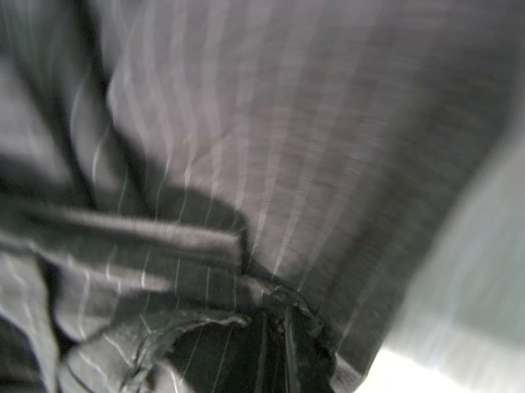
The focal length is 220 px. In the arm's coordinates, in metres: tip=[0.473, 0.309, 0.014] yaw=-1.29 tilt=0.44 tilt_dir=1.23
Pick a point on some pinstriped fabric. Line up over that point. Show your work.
Pinstriped fabric: pixel (291, 135)
Going straight down, the gripper lands at: (270, 319)
Gap right in the image ≈ 0.007 m
Gap up in the image ≈ 0.072 m
Image right, in the arm's axes = (cos(yaw), sin(yaw)) = (cos(-1.29), sin(-1.29)) = (0.277, -0.961)
Image up, in the arm's axes = (-sin(yaw), cos(yaw)) = (0.961, 0.277)
Move = gap right × image right + gap up × image up = 0.007 × (0.277, -0.961) + 0.072 × (0.961, 0.277) = (0.071, 0.013) m
Target = tip + move = (0.473, 0.309) + (0.071, 0.013) = (0.544, 0.322) m
Distance to move = √(0.071² + 0.013²) = 0.072 m
Lined up already (within 0.02 m)? 0.072 ≥ 0.02, so no
